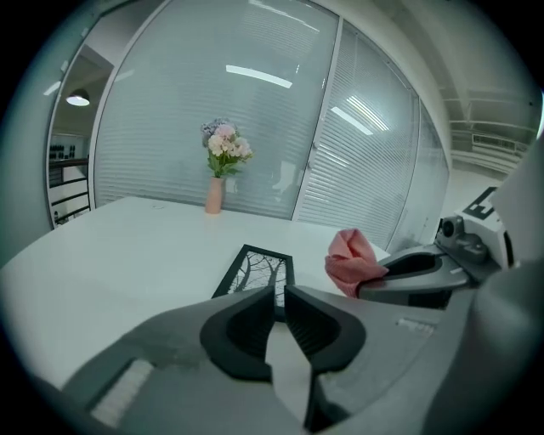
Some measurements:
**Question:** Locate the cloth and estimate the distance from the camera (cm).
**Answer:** [350, 262], 10 cm

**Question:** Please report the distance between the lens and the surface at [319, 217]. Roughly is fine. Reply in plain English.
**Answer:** About 66 cm from the camera.

